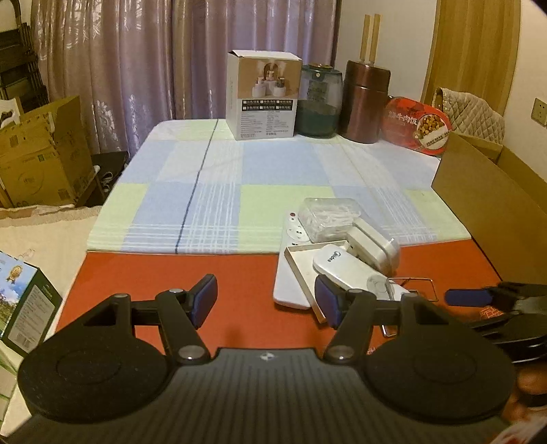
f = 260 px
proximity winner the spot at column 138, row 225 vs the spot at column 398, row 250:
the spot at column 398, row 250
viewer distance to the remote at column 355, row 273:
241 millimeters
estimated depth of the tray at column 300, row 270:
255 millimeters
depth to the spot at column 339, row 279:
236 millimeters
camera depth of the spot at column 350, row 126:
568 millimeters
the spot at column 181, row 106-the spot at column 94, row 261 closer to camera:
the spot at column 94, row 261
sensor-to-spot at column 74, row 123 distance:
768 millimeters
